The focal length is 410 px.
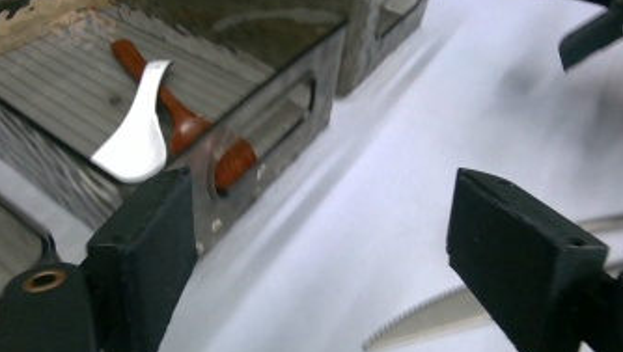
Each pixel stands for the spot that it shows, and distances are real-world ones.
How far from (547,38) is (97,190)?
0.396 m

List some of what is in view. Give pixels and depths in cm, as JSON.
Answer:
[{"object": "white spoon", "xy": [135, 138], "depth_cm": 23.1}]

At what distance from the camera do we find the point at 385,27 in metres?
0.303

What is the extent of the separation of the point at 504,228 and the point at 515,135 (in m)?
0.232

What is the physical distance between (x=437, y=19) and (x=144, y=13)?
0.859ft

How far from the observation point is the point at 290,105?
0.282 metres

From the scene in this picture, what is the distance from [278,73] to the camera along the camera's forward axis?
0.180 metres

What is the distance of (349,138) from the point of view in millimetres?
268

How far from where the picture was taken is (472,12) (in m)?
0.398

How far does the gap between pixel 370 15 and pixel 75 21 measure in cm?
25.2

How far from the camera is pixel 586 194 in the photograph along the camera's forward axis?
25.7cm

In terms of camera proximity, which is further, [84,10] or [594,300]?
[84,10]

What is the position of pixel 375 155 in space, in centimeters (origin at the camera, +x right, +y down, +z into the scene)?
(4.0, -1.3, 26.0)

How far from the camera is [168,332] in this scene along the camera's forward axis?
17.7cm

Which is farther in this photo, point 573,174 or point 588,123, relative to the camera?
point 588,123

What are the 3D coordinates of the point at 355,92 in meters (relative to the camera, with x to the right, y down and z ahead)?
(0.032, -0.062, 0.301)

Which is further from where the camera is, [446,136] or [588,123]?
[588,123]

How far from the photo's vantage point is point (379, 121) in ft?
0.925
